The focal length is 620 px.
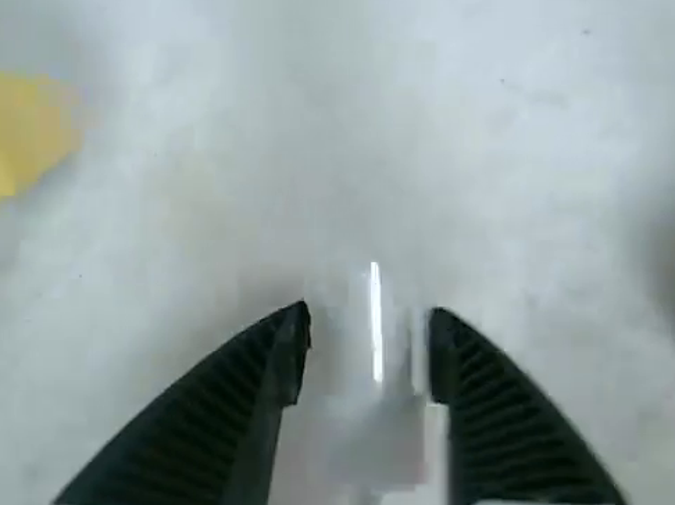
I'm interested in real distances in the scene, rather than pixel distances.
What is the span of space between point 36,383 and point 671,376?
0.574ft

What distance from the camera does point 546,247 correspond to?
0.528 feet

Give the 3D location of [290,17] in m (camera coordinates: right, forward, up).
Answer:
(-0.014, 0.198, 0.073)

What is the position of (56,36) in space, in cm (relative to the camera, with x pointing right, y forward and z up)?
(-9.6, 21.9, 7.4)

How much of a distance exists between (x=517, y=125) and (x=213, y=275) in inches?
3.78

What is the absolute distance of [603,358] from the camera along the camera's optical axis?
151 millimetres

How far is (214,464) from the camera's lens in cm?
9.4

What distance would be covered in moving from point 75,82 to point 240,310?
100 millimetres

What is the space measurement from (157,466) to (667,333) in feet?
0.396

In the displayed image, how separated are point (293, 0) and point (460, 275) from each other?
10.2 cm

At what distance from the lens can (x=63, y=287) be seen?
0.642 ft

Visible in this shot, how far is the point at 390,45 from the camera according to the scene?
0.610 ft

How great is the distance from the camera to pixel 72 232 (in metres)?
0.200

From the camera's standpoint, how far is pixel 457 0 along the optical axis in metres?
0.183

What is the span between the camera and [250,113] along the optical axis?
0.193m

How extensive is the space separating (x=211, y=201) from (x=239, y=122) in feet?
0.085

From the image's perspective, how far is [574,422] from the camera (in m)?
0.150

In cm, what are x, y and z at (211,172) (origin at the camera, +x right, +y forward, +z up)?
(-3.8, 19.2, 2.4)
